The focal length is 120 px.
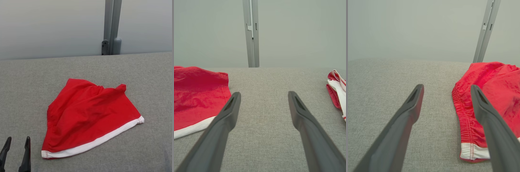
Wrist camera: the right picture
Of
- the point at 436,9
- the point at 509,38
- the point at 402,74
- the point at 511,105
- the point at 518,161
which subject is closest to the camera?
the point at 518,161

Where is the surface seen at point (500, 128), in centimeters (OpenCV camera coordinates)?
(3.8, 2.4, 6.3)

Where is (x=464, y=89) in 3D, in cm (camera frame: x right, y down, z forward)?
(7.0, 0.9, 25.7)

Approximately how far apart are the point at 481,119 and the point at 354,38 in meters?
0.868

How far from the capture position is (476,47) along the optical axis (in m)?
0.732

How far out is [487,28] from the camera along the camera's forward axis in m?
0.669

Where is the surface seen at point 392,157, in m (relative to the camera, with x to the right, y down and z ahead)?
(-0.021, 0.036, 0.060)

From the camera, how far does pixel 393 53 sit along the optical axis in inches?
29.91

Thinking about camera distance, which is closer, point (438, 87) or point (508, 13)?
point (438, 87)

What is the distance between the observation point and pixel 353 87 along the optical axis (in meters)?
0.296

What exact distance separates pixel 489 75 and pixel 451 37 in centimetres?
49.5

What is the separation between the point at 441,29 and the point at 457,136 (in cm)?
63.4

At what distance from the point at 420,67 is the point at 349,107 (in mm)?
229

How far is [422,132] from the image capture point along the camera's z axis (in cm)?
20.5

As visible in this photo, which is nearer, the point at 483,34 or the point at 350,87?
the point at 350,87

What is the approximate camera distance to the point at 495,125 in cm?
6.5

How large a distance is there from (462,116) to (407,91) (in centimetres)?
14.3

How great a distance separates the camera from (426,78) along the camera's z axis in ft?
1.110

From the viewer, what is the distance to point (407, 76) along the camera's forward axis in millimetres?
341

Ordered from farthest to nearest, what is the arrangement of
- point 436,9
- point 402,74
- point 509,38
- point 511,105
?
point 509,38 → point 436,9 → point 402,74 → point 511,105

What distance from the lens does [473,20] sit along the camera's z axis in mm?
641

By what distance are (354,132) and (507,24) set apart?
863 mm
